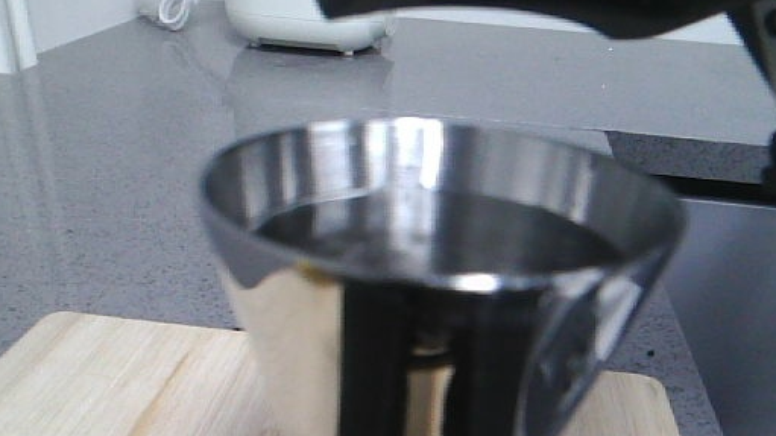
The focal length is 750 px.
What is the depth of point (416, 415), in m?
0.077
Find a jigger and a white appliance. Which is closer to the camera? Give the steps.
Jigger: pixel (334, 228), depth ≈ 11.8 cm
White appliance: pixel (271, 15), depth ≈ 91.7 cm
Depths: 11.8 < 91.7
Closer: jigger
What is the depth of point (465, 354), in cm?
7.3
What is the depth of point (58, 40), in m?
0.883
